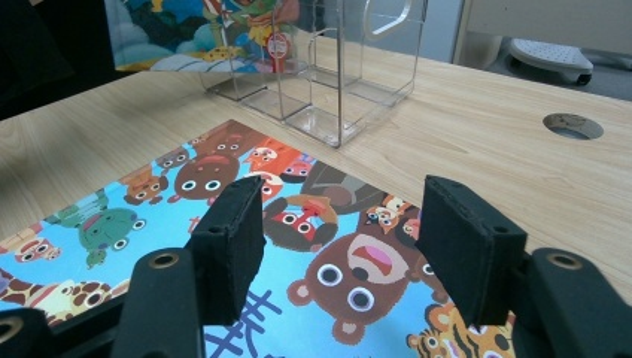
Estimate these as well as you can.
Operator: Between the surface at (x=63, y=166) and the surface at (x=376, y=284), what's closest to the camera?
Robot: The surface at (x=376, y=284).
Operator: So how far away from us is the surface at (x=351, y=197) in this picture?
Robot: Roughly 18.9 centimetres.
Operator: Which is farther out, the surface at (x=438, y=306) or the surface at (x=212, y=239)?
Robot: The surface at (x=438, y=306).
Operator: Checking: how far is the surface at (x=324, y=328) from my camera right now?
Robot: Roughly 13.2 centimetres.
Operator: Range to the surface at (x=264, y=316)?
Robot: Roughly 13.7 centimetres.
